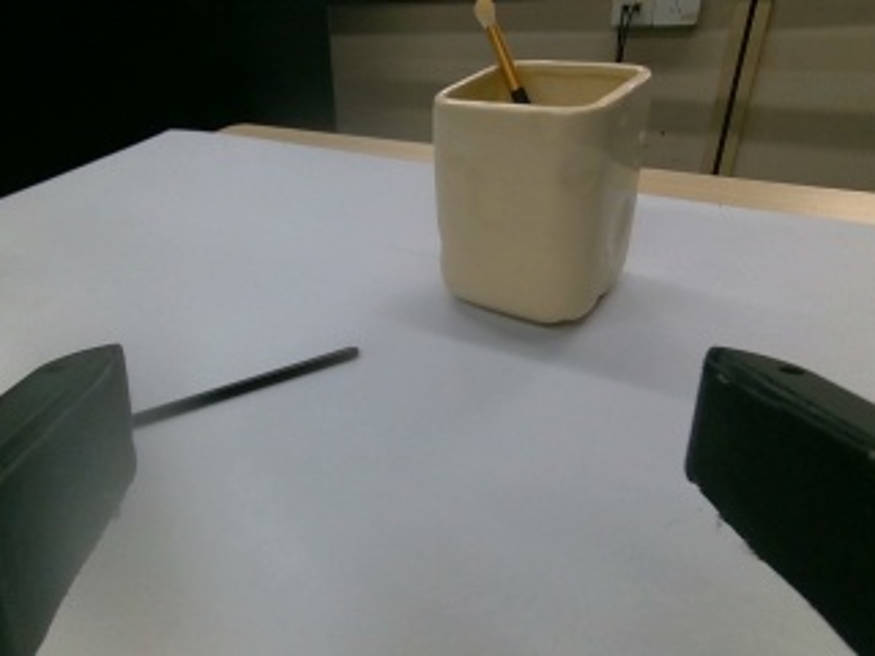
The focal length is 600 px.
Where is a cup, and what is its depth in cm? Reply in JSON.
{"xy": [542, 184], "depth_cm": 25.6}
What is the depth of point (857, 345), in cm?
26.5
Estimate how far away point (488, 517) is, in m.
0.21
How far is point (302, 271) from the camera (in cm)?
38.6
